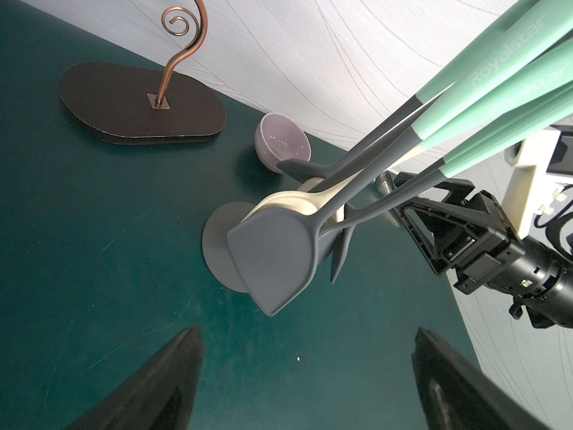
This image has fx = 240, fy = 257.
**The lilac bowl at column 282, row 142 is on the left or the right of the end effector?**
Confirmed: left.

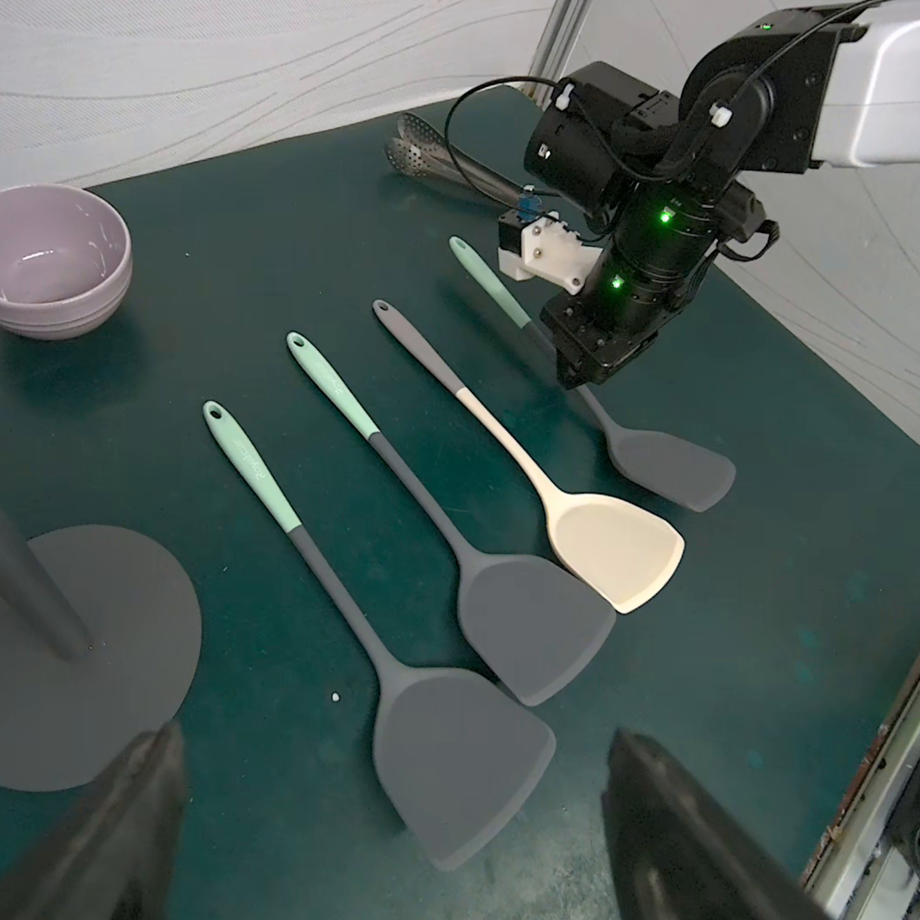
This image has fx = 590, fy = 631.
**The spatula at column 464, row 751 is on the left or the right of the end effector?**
Confirmed: right.

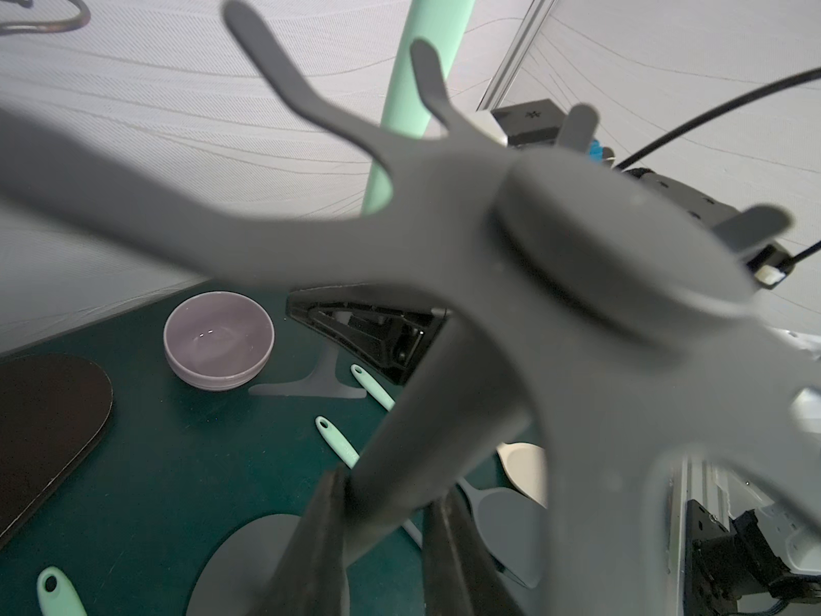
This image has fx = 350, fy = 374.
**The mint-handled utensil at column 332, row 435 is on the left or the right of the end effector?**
Confirmed: left.

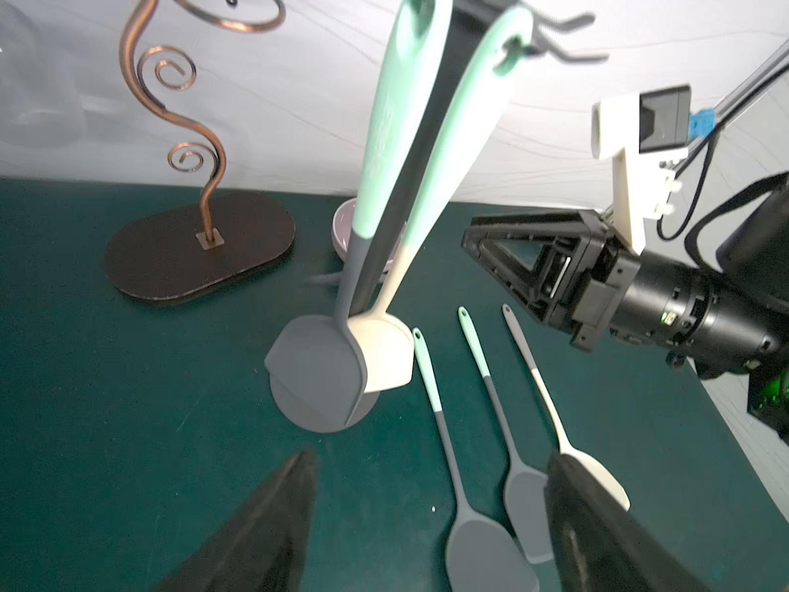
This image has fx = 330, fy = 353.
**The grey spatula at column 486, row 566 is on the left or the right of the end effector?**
Confirmed: right.

